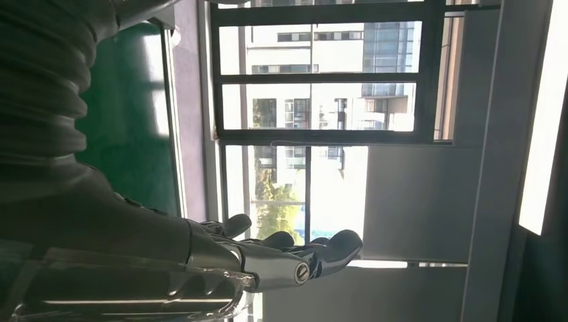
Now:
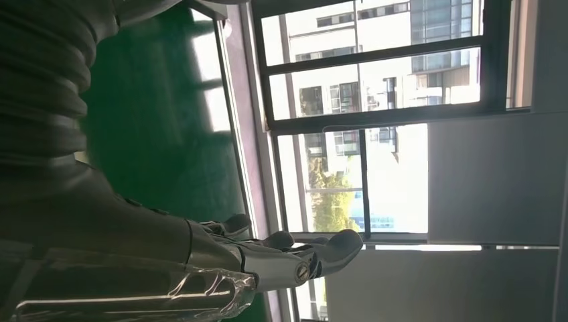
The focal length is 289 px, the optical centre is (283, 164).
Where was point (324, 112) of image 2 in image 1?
[277, 124]
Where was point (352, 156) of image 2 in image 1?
[301, 170]
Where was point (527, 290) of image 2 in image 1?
[442, 303]
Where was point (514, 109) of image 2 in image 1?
[440, 141]
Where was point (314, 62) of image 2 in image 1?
[269, 76]
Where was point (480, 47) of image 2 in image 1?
[416, 83]
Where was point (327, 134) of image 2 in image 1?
[277, 146]
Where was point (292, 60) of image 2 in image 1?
[248, 70]
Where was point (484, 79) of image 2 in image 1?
[417, 111]
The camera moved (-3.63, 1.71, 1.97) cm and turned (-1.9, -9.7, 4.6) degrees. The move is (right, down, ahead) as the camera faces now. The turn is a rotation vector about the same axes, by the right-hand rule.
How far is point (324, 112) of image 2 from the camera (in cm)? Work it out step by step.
Match in image 1: (277, 124)
Lens distortion: small
With the camera's turn undone = (277, 124) rotated by (1.9, 9.7, -4.6) degrees = (323, 112)
Disparity in x = 323 − 324 = -1 px, too small to triangulate
Estimated depth ≈ 328.7 cm
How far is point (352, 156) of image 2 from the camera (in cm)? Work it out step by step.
Match in image 1: (301, 170)
Lens distortion: small
With the camera's turn undone = (301, 170) rotated by (1.9, 9.7, -4.6) degrees = (351, 157)
Disparity in x = 351 − 352 = -1 px, too small to triangulate
Estimated depth ≈ 333.8 cm
